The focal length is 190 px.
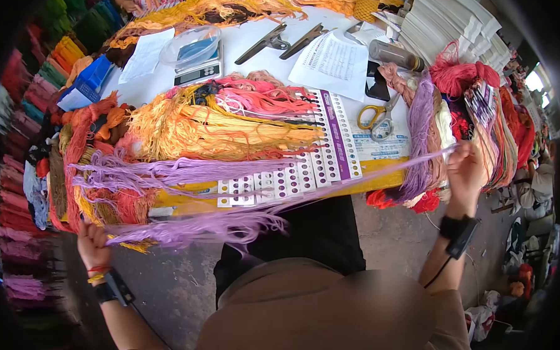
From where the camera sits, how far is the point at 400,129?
0.436m

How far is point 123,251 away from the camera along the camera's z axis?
82.8 centimetres

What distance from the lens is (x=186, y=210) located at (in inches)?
14.59

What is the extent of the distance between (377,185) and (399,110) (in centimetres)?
25.7

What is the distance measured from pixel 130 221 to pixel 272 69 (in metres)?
0.544

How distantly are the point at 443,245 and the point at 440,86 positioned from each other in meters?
0.509

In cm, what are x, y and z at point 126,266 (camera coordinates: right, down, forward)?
(-96.8, 57.2, 81.1)

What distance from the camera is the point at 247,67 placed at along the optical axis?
492mm

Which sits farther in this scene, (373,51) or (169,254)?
(169,254)

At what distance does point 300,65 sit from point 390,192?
43.5cm

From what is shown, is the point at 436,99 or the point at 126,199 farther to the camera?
the point at 436,99

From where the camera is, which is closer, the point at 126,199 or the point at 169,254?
the point at 126,199

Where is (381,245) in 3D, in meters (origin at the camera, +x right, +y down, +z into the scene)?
(0.620, 0.423, 0.994)

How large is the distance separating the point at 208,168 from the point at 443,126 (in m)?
0.627

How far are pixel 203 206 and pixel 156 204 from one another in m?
0.129

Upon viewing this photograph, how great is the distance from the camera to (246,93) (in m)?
0.419

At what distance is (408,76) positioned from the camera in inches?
20.12

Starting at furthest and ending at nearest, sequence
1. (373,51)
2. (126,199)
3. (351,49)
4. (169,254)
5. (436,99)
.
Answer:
(169,254) → (351,49) → (373,51) → (436,99) → (126,199)

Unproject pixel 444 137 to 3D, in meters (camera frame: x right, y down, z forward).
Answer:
(0.467, -0.109, 0.386)

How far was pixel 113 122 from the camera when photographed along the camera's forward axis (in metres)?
0.356

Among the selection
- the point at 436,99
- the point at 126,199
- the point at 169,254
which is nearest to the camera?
the point at 126,199

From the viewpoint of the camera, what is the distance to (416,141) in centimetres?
39.1

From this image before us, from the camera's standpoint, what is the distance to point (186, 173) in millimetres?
385
